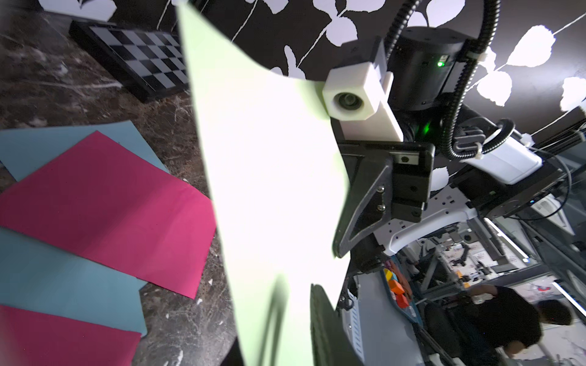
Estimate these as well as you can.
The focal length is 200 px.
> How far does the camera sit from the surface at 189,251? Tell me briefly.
The surface at 189,251 is at a depth of 11.6 inches.
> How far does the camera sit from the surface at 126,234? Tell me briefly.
The surface at 126,234 is at a depth of 9.7 inches.
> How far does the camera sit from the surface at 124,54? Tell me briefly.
The surface at 124,54 is at a depth of 14.7 inches.
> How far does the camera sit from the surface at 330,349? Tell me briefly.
The surface at 330,349 is at a depth of 2.4 inches.
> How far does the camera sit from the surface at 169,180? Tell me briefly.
The surface at 169,180 is at a depth of 13.1 inches.
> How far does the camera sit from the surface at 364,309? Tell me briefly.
The surface at 364,309 is at a depth of 22.8 inches.
